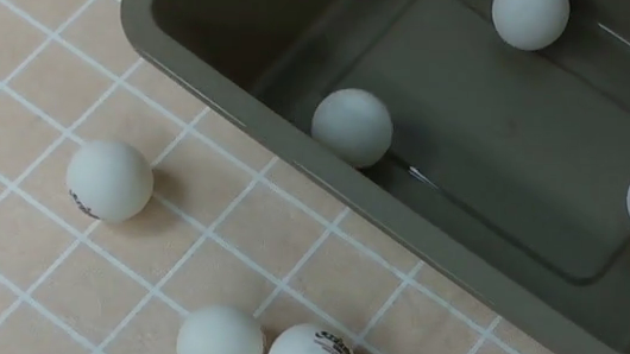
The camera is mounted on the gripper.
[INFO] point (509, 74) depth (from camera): 58 cm.
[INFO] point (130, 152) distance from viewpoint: 53 cm.
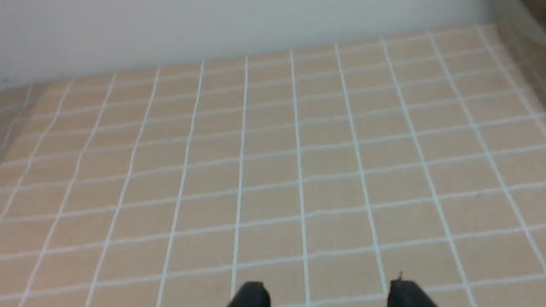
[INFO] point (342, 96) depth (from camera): 51 cm.
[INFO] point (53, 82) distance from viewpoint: 63 cm.
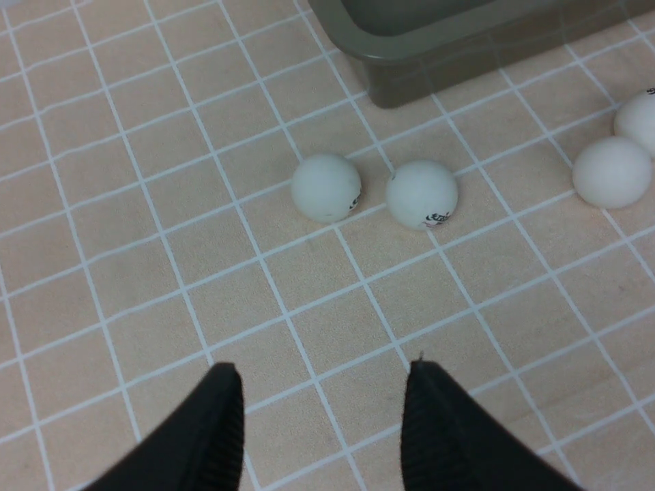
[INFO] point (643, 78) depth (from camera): 40 cm.
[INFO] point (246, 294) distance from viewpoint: 35 cm.
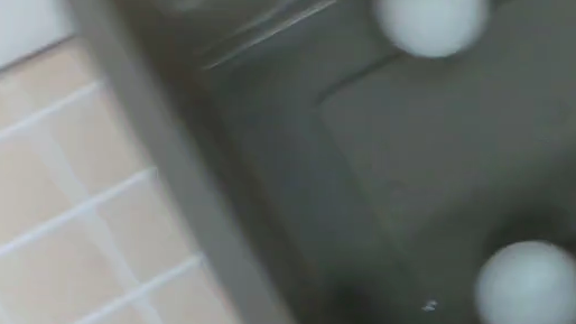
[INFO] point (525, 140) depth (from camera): 40 cm.
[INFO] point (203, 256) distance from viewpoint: 31 cm.
